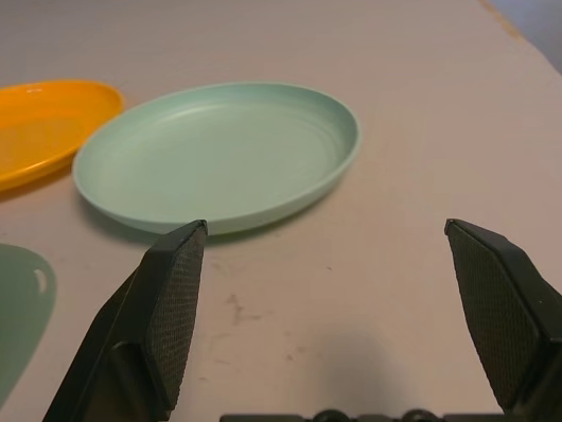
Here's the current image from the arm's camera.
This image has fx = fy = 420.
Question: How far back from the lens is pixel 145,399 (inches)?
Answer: 3.5 in.

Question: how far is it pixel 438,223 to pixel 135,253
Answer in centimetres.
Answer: 17.6 cm.

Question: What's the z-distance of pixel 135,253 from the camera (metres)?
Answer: 0.241 m.

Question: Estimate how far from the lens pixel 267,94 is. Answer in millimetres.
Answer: 356 mm.

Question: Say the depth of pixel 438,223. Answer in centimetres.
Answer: 24.1 cm.

